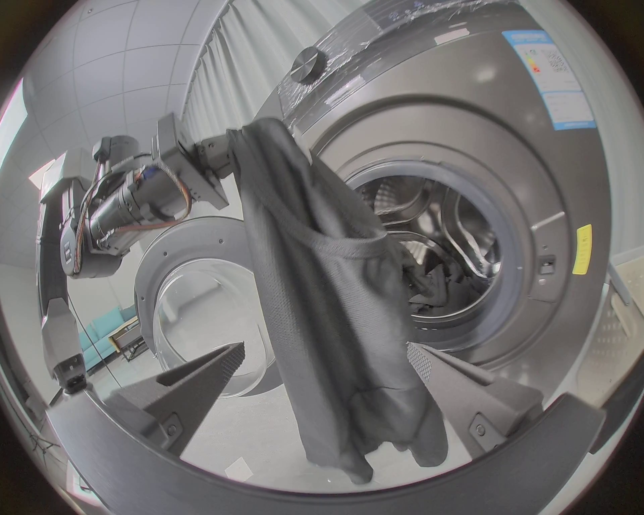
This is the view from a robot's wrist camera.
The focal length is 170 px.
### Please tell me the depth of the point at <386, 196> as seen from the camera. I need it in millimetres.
495

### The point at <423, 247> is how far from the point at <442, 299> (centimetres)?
17.7

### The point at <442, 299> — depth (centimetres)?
35.8

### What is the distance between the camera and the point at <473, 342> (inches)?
7.7

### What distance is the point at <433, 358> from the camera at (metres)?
0.071

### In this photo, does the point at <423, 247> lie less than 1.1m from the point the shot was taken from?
yes

